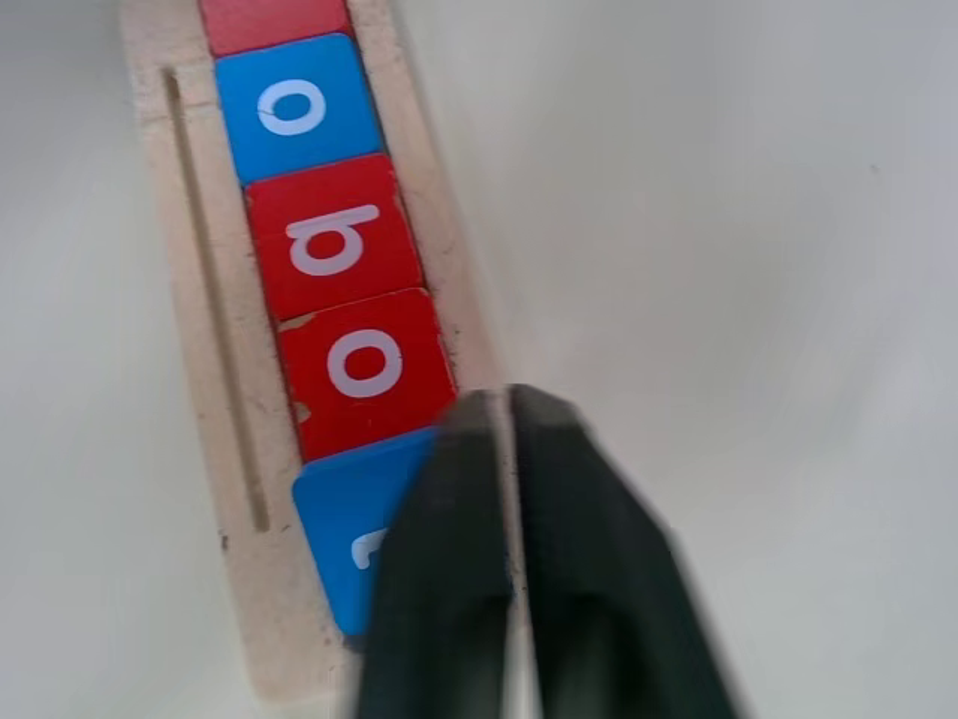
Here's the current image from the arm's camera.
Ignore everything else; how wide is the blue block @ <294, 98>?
2.9 cm
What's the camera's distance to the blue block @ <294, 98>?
11.9 cm
